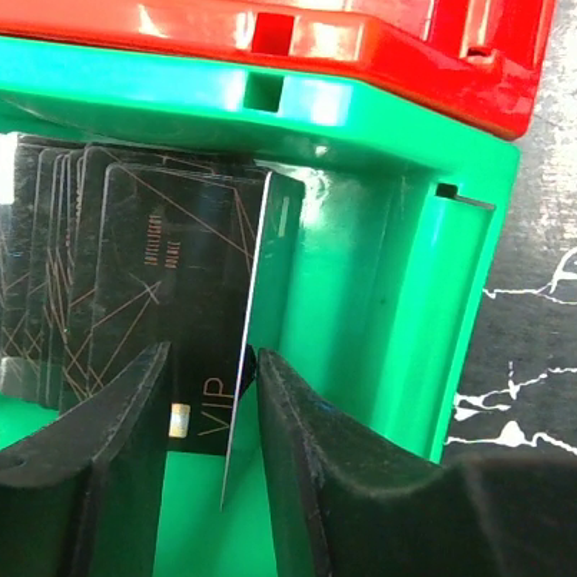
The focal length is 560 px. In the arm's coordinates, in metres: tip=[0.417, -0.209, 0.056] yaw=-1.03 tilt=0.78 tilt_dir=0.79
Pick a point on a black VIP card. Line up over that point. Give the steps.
Black VIP card: at (178, 235)
Where the gripper would land: (226, 346)
Error right in the picture ≈ -0.015 m
Error up in the picture ≈ 0.032 m
Picture right, in the arm's axes = (cos(yaw), sin(yaw)) = (cos(-1.03), sin(-1.03)) = (0.515, -0.857)
Picture up, in the arm's axes = (-sin(yaw), cos(yaw)) = (0.857, 0.515)
Move = error right * picture right + error up * picture up = -0.015 * (0.515, -0.857) + 0.032 * (0.857, 0.515) = (0.020, 0.029) m
Target = tip + move = (0.417, -0.209) + (0.020, 0.029) = (0.437, -0.180) m
Length of the move = sqrt(0.020^2 + 0.029^2) = 0.035 m
Lined up before the move (within 0.02 m)? 0.035 >= 0.02, so no
